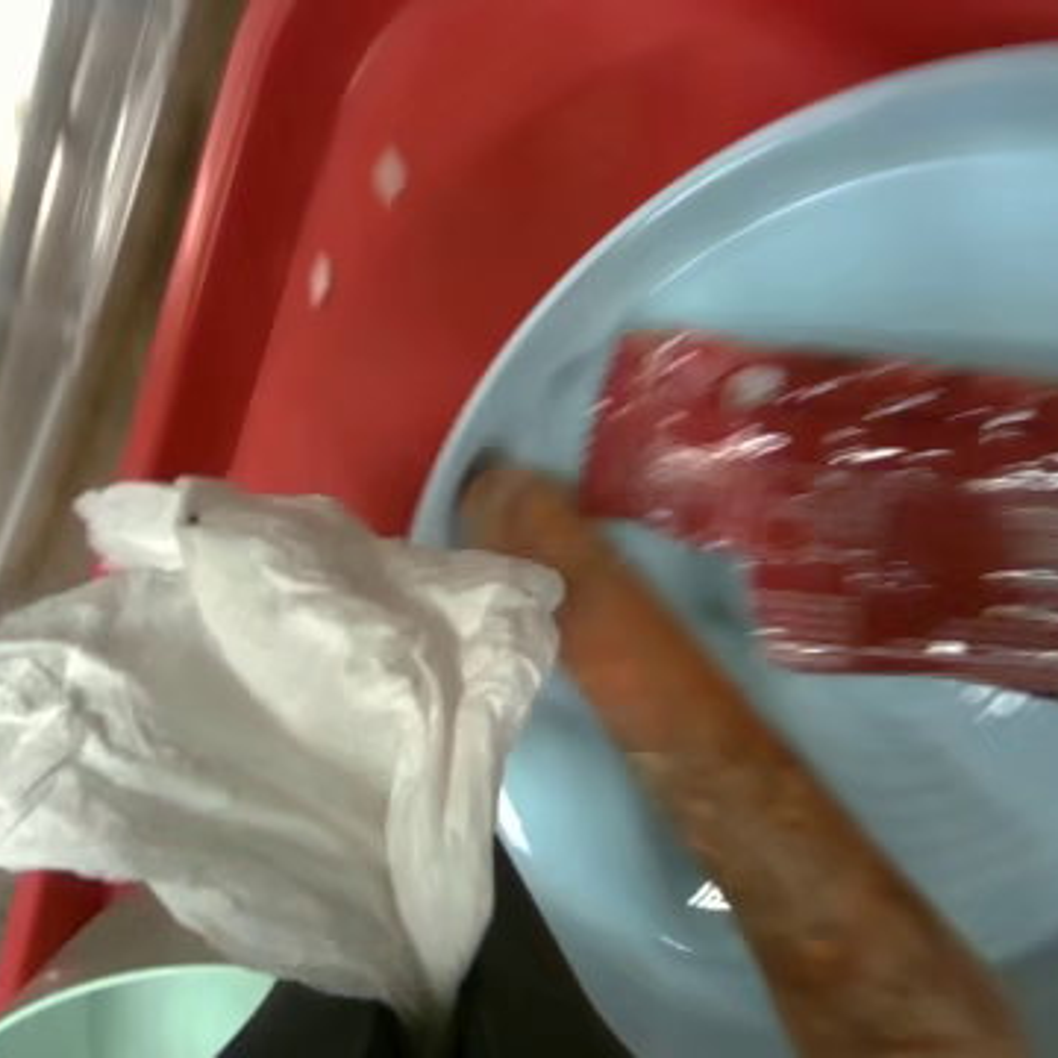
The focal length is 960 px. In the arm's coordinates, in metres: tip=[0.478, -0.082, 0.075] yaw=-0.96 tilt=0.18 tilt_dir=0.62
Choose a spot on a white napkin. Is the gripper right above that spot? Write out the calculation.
White napkin: at (218, 733)
Spot straight below the gripper: (434, 631)
Gap right in the picture ~ -0.019 m
Gap up in the picture ~ 0.018 m (as if seen from straight overhead; perspective puts the point's pixel below the landing spot)
Picture right, in the arm's axes = (cos(yaw), sin(yaw)) = (cos(-0.96), sin(-0.96)) = (0.574, -0.819)
Picture up, in the arm's axes = (-sin(yaw), cos(yaw)) = (0.819, 0.574)
Move = gap right * picture right + gap up * picture up = -0.019 * (0.574, -0.819) + 0.018 * (0.819, 0.574) = (0.004, 0.026) m
Goal = tip + move = (0.478, -0.082) + (0.004, 0.026) = (0.482, -0.056) m
Distance to move = sqrt(0.004**2 + 0.026**2) = 0.026 m
Lined up (within 0.02 m)? 0.026 >= 0.02, so no
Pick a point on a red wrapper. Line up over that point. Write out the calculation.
Red wrapper: at (1030, 533)
Spot straight below the gripper: (434, 631)
Gap right in the picture ~ 0.091 m
Gap up in the picture ~ 0.020 m
Picture right, in the arm's axes = (cos(yaw), sin(yaw)) = (cos(-0.96), sin(-0.96)) = (0.574, -0.819)
Picture up, in the arm's axes = (-sin(yaw), cos(yaw)) = (0.819, 0.574)
Move = gap right * picture right + gap up * picture up = 0.091 * (0.574, -0.819) + 0.020 * (0.819, 0.574) = (0.069, -0.063) m
Goal = tip + move = (0.478, -0.082) + (0.069, -0.063) = (0.547, -0.145) m
Distance to move = sqrt(0.069**2 + (-0.063)**2) = 0.093 m
Lined up already (within 0.02 m)? 0.093 >= 0.02, so no
